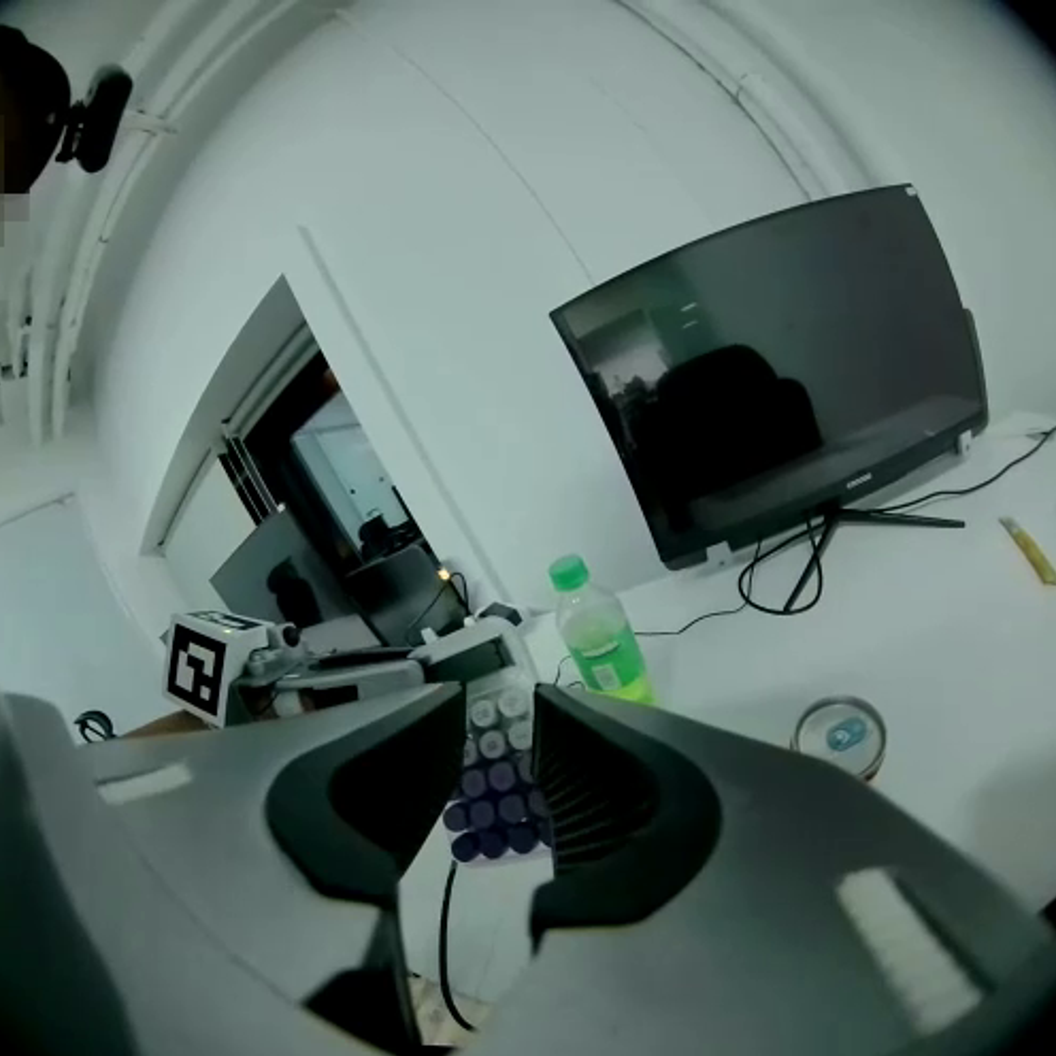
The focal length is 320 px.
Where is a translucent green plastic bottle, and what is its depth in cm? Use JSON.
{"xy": [590, 618], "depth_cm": 25.3}
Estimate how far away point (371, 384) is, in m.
0.648
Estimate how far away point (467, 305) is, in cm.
55.1
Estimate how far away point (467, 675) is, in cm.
21.6
